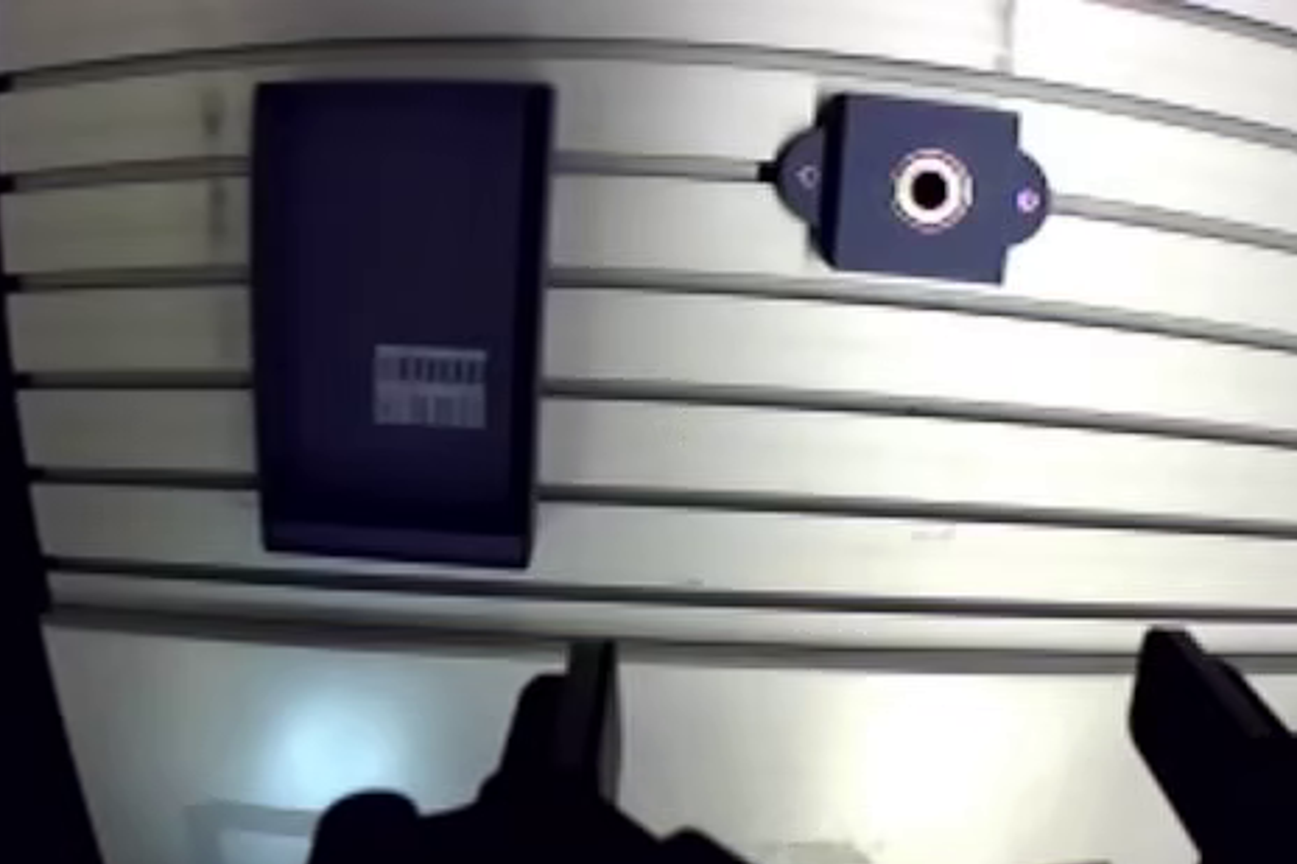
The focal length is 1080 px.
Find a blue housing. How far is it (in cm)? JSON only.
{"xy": [918, 188], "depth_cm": 42.7}
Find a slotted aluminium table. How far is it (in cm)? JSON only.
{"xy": [912, 476], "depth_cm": 49.2}
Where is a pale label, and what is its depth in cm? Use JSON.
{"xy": [434, 381], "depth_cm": 46.1}
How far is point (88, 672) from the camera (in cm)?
50.8
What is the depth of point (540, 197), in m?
0.42
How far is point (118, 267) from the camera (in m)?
0.44
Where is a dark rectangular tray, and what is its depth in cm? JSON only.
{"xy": [395, 222], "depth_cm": 43.3}
